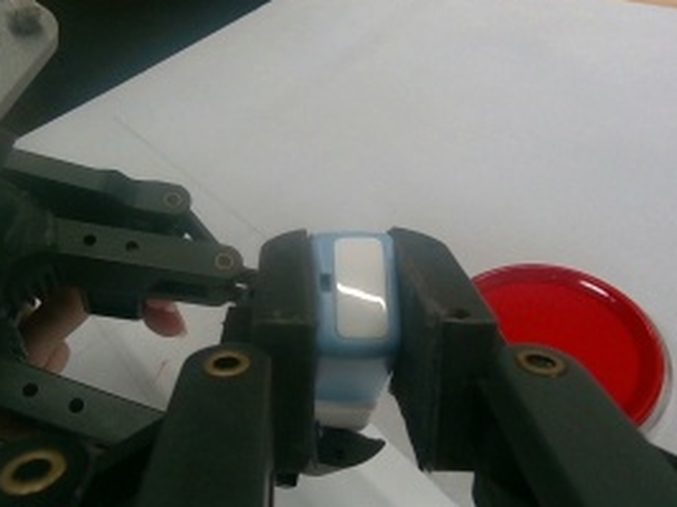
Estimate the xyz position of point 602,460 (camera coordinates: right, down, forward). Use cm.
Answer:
(2.6, 2.0, 5.6)

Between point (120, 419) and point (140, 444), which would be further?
point (120, 419)

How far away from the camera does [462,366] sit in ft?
0.246

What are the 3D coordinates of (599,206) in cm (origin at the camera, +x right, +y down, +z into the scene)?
(11.8, -2.1, 25.8)

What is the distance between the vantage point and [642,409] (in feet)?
0.578

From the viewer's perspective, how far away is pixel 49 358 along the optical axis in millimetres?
162

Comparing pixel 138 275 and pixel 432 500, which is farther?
pixel 432 500

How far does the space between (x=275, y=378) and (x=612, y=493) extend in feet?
0.136

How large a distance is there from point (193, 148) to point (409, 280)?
0.303 meters

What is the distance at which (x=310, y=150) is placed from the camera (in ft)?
1.085

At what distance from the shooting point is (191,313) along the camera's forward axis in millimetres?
259

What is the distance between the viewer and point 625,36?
349 mm

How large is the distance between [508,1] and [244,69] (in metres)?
0.203

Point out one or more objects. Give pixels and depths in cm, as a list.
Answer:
- red dish [574,323]: 20.4 cm

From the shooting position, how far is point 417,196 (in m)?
0.286

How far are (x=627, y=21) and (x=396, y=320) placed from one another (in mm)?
360

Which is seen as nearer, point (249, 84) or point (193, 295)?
point (193, 295)

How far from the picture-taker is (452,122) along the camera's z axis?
0.323m
